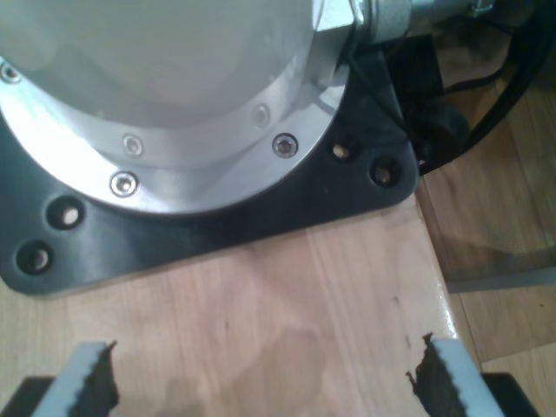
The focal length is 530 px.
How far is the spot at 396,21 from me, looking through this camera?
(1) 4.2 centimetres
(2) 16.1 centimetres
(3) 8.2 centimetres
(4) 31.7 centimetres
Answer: 2
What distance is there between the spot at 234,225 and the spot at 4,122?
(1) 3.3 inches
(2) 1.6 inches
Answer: 1
